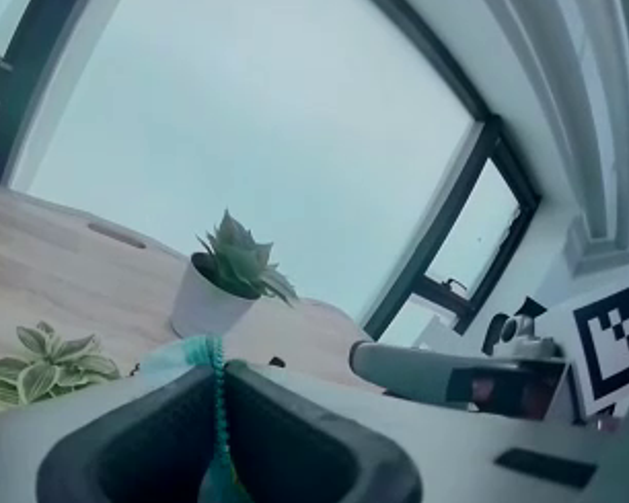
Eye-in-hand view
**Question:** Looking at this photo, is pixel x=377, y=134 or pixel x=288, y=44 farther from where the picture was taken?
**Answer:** Pixel x=377, y=134 is further.

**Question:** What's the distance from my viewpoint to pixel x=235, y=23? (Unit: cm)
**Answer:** 75.2 cm from the camera.

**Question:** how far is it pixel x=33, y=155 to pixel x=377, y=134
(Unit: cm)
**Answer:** The distance is about 118.8 cm.

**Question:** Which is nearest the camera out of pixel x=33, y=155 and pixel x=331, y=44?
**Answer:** I'd say pixel x=33, y=155.

